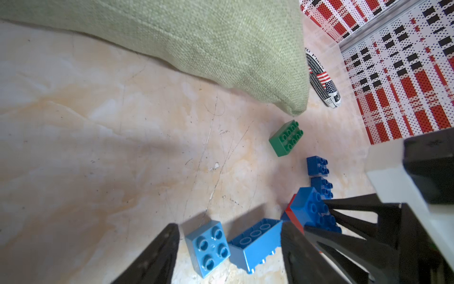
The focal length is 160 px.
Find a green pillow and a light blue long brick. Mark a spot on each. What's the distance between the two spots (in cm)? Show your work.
Green pillow: at (171, 36), depth ≈ 10.8 cm
Light blue long brick: at (255, 243), depth ≈ 16.0 cm
Offset in the image plane ≈ 17.5 cm
Depth offset = 16.0 − 10.8 = 5.2 cm
Total distance = √(offset in the image plane² + depth offset²) = √(17.5² + 5.2²) = 18.3 cm
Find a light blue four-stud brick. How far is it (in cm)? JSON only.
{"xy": [208, 248], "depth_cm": 14.1}
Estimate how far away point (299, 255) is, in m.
0.072
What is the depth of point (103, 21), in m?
0.101
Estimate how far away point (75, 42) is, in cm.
14.4
